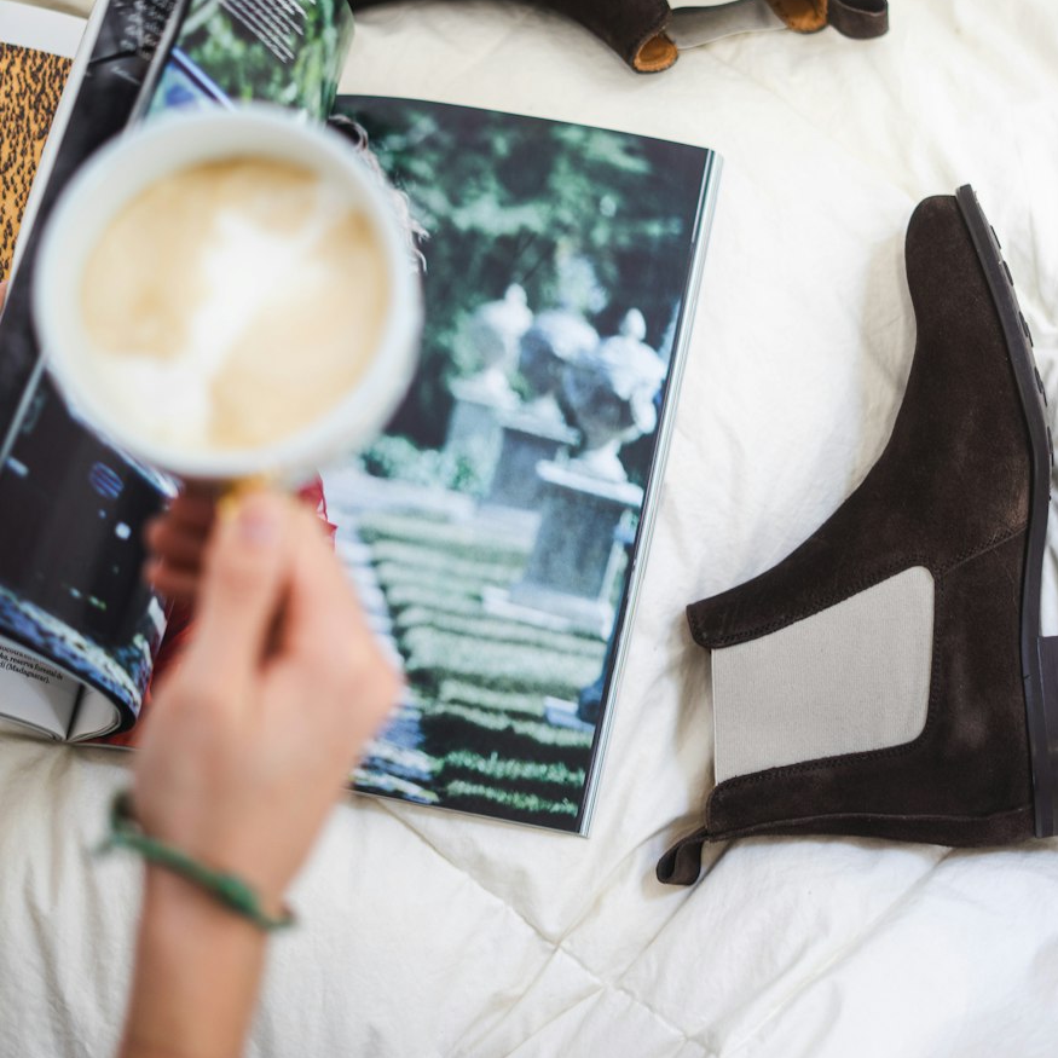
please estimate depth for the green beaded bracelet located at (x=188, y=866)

432 millimeters

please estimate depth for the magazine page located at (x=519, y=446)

727 millimeters

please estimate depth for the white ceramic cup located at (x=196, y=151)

471 millimeters

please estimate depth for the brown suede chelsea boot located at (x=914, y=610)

700 millimeters

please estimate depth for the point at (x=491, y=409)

730 millimeters

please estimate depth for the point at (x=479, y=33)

820 millimeters

